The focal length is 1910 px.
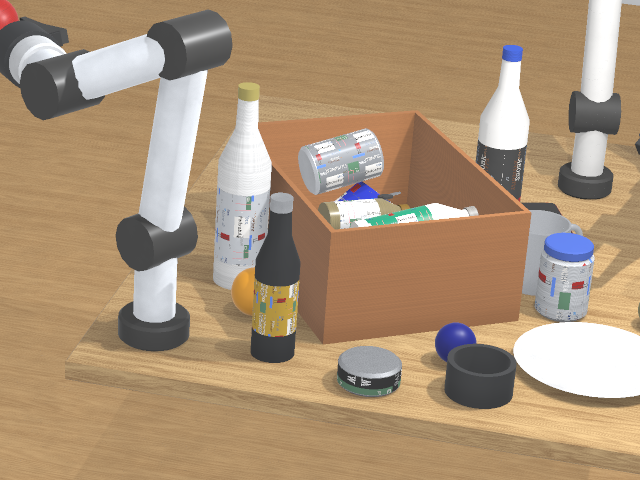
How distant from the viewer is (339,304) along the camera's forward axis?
8.579ft

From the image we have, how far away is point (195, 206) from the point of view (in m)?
3.027

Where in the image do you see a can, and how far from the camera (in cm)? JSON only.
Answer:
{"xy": [341, 161], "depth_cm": 279.6}

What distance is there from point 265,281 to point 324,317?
12.9 centimetres

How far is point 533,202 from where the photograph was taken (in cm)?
313.0

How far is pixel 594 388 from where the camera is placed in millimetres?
2554

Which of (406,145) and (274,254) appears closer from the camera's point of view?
(274,254)

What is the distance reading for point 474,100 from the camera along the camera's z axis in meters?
6.139

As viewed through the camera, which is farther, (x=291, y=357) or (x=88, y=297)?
(x=88, y=297)

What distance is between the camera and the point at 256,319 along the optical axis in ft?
8.403

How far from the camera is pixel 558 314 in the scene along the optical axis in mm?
2732

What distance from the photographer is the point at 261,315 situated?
8.371ft

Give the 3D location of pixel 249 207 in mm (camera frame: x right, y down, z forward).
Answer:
(-100, -46, 2713)

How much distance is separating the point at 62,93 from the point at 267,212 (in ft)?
1.496

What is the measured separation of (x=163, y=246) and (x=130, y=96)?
350.0 centimetres

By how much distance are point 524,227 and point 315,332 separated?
1.072 feet

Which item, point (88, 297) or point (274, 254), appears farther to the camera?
point (88, 297)

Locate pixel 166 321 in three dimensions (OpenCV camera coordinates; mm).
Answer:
(-208, 110, 2589)
